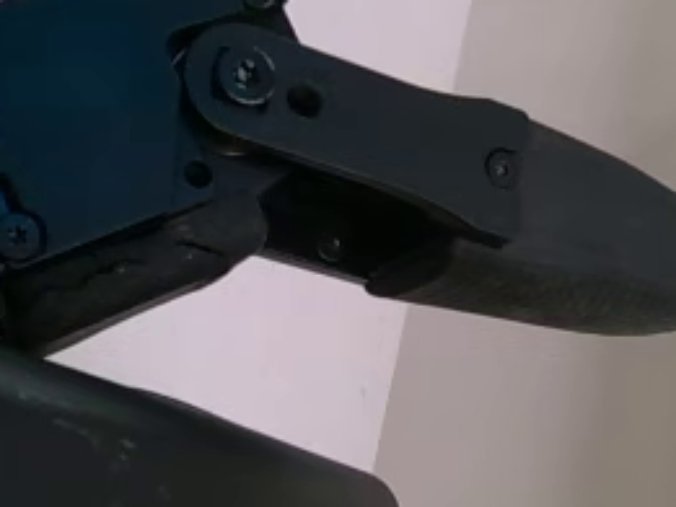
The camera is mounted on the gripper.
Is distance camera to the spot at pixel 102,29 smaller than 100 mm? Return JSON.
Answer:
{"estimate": true}
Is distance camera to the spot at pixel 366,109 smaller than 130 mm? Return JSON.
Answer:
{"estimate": true}
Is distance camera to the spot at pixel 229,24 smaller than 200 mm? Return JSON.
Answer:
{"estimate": true}
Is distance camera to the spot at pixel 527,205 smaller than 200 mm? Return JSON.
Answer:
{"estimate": true}
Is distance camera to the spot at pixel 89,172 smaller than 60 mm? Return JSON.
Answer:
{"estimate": false}
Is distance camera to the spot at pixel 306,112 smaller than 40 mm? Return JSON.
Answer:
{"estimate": false}
